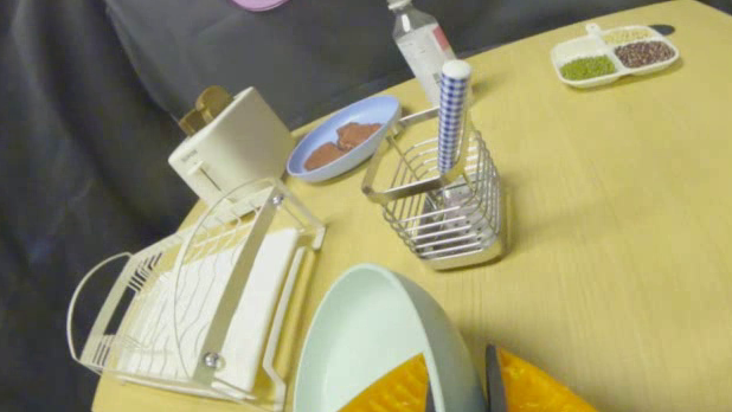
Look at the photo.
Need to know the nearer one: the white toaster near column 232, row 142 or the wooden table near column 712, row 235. the wooden table
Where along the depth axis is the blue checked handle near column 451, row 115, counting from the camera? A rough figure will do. Maybe 20 cm.
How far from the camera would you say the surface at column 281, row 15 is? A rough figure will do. About 82 cm.
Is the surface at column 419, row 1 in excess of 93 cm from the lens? No
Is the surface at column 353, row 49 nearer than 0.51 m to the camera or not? No
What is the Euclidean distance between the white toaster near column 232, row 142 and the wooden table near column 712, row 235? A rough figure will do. Approximately 62 cm.
